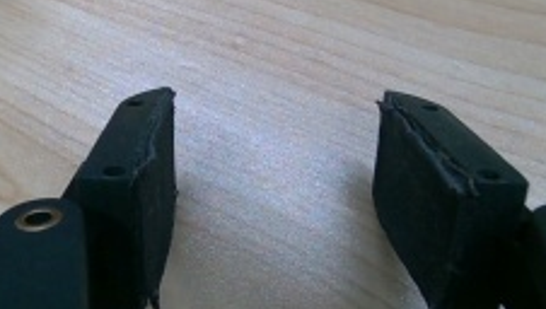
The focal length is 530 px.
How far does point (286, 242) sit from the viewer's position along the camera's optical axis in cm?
10.6

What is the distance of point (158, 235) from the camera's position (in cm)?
8.1

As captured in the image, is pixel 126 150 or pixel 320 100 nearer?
pixel 126 150

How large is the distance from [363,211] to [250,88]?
3.8cm

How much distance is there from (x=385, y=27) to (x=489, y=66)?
0.085 feet

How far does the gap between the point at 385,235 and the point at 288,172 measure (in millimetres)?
23

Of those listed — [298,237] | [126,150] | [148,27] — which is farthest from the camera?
[148,27]

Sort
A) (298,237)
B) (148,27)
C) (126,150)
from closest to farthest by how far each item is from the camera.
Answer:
1. (126,150)
2. (298,237)
3. (148,27)

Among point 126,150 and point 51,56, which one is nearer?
point 126,150

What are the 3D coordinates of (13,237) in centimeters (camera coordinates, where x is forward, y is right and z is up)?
(6.2, -3.1, -1.0)

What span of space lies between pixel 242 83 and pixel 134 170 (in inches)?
2.25

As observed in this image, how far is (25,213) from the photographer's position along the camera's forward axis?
6.6cm

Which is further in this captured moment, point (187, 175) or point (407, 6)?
point (407, 6)

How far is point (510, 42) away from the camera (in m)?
0.131

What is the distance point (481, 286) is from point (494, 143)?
52mm

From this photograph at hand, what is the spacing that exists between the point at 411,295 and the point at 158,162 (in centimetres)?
5.5

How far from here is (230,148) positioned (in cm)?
11.5

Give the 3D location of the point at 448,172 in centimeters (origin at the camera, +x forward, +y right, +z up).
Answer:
(7.3, 2.4, -0.2)

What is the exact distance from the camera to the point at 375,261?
0.106 meters

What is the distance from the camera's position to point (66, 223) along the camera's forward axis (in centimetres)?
6.5

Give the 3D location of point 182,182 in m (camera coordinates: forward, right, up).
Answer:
(0.111, -0.019, -0.006)

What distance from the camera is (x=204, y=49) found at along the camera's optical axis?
12.6 centimetres

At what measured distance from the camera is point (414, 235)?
0.273 feet
